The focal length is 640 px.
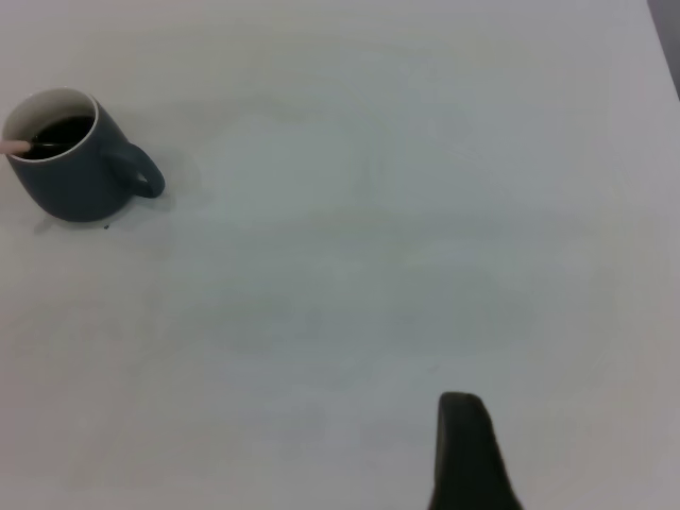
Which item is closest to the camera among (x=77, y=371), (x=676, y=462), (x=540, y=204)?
(x=676, y=462)

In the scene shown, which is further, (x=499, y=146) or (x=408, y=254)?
(x=499, y=146)

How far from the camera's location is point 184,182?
0.58 m

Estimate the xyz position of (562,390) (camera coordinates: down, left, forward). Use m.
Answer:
(0.095, -0.166, 0.474)

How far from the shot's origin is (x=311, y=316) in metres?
0.51

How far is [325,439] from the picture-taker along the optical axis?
1.519ft

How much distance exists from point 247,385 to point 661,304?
1.061ft

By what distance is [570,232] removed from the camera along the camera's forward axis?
0.54 metres

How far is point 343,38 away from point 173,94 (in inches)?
7.02

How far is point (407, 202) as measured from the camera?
55.7 cm

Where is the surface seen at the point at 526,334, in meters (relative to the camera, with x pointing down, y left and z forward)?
(0.056, -0.147, 0.495)

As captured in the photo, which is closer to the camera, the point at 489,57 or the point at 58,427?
the point at 58,427

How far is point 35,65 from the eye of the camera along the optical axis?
654mm

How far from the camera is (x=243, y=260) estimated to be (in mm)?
536

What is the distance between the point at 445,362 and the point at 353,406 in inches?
3.04

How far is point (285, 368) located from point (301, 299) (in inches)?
2.31

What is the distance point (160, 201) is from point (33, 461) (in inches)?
9.05

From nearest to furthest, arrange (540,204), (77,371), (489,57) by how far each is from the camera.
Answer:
(77,371) < (540,204) < (489,57)

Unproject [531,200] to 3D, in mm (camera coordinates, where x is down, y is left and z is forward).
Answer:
(-51, -168, 553)

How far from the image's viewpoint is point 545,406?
1.537 feet

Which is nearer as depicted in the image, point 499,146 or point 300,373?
point 300,373

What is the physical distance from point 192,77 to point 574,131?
364 mm

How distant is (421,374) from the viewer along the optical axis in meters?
0.48
